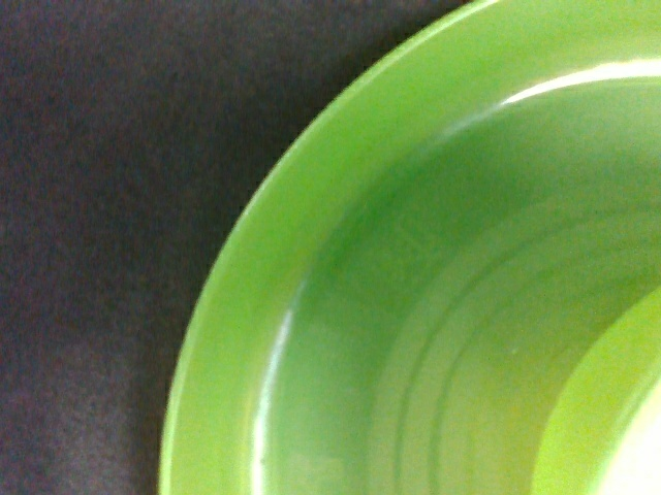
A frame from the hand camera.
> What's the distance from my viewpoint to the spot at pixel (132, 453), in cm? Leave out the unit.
12.8
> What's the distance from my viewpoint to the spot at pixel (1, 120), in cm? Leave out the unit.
12.7
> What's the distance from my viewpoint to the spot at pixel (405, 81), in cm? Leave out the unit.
11.0
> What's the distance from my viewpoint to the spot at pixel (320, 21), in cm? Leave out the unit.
12.6
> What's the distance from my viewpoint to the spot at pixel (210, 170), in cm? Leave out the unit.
12.7
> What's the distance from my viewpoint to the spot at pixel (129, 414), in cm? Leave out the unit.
12.8
